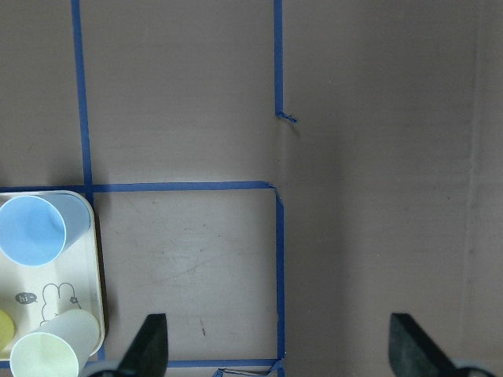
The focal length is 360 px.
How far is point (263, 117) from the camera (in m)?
0.447
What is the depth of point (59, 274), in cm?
47.6
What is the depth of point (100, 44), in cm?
43.8
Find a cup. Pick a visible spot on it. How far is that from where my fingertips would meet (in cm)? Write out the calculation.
Where the fingertips would meet: at (281, 320), depth ≈ 16.0 cm
Cup: at (41, 225), depth ≈ 44.6 cm
Ahead = object depth - fingertip depth = 44.6 - 16.0 = 28.6 cm
Right of the fingertips ≈ -27.2 cm
Down from the fingertips ≈ -1.4 cm
Straight-line distance = sqrt(ahead^2 + right^2 + down^2) = sqrt(28.6^2 + (-27.2)^2 + (-1.4)^2) = 39.5 cm
